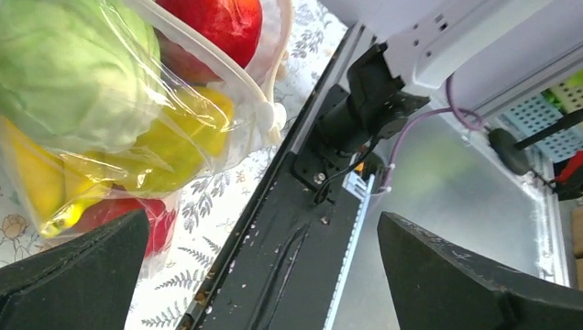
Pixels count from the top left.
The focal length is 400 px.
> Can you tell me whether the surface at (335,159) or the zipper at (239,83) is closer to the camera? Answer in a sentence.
When the surface at (335,159) and the zipper at (239,83) are compared by distance to the camera, the closer is the zipper at (239,83).
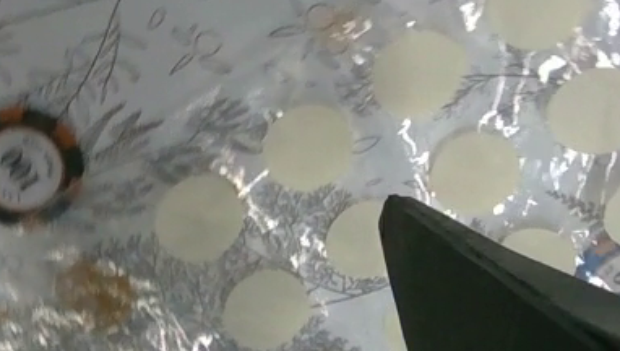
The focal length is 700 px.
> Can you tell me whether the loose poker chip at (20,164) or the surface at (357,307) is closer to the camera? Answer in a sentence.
When the loose poker chip at (20,164) and the surface at (357,307) are compared by distance to the camera, the closer is the loose poker chip at (20,164).
